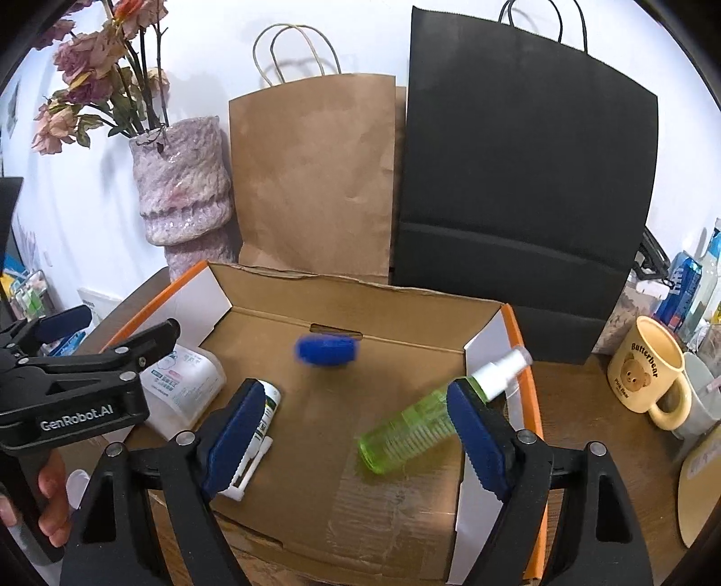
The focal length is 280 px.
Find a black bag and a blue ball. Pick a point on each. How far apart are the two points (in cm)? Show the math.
Black bag: at (527, 180), depth ≈ 17.5 cm
Blue ball: at (326, 350), depth ≈ 23.8 cm
Offset across the image ≈ 21.5 cm
Depth offset = 23.8 - 17.5 = 6.3 cm
Total distance = √(offset across the image² + depth offset²) = √(21.5² + 6.3²) = 22.4 cm
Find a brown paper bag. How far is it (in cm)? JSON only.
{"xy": [315, 180], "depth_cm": 25.7}
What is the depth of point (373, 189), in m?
0.252
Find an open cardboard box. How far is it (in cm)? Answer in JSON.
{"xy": [361, 292], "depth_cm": 25.7}
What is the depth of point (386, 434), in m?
0.170
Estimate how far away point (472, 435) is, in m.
0.083
